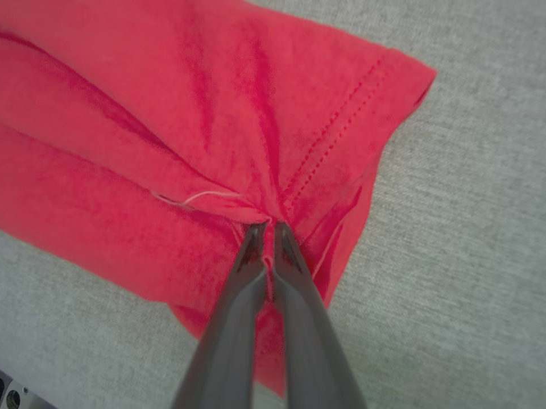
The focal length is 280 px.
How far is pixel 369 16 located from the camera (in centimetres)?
10.9

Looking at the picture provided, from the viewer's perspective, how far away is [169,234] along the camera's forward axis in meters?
0.108

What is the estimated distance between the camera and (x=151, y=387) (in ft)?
0.381

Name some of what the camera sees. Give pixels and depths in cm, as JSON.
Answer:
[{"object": "bunched red hem", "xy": [349, 114], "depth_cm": 9.3}]

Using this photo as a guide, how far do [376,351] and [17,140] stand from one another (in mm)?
176

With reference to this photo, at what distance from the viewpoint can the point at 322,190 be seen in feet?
0.316

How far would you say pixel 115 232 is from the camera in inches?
4.34

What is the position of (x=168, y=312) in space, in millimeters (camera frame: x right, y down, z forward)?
(-44, 45, 114)

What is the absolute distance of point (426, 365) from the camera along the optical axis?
0.329 feet

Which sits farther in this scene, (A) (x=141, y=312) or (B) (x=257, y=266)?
(A) (x=141, y=312)

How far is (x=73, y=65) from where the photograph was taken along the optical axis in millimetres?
104

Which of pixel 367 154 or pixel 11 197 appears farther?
pixel 11 197

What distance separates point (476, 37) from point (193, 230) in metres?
0.129

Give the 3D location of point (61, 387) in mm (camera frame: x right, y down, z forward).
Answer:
(-102, 88, 125)

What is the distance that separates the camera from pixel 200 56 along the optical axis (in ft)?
0.335

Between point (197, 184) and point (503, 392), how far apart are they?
13.0 centimetres

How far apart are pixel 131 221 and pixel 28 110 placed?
0.218 ft
